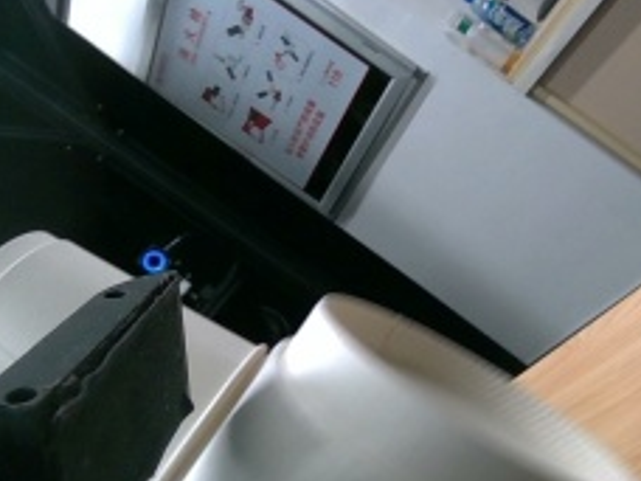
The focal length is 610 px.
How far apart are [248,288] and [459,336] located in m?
0.627

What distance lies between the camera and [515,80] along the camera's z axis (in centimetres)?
147.0

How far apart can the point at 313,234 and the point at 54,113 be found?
79.9 centimetres

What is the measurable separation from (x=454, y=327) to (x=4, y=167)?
134.4 centimetres

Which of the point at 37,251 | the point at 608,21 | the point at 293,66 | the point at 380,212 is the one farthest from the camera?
the point at 380,212

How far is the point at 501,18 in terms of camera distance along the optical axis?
1.568 m

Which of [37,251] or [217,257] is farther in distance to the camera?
[217,257]

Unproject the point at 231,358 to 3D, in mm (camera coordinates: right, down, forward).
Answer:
(-35, 48, 249)

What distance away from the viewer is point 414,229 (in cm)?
188.3

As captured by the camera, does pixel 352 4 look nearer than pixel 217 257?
Yes

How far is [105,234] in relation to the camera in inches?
71.31

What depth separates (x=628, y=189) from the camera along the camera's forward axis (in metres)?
1.505

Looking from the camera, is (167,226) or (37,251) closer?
(37,251)

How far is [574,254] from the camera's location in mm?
1683

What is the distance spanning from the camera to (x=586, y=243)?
64.78 inches

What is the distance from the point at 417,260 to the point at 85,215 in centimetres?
99.5

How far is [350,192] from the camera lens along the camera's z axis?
1911 mm

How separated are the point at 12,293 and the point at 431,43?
142.4 cm

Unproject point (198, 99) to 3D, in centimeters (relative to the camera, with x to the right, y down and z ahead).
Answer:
(-37.4, -43.6, 196.4)

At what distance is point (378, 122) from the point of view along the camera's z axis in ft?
5.616

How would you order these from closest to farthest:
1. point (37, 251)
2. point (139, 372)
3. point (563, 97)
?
point (139, 372)
point (37, 251)
point (563, 97)

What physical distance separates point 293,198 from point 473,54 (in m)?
0.623

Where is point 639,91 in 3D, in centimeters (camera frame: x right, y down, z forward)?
(75.3, -35.3, 138.3)
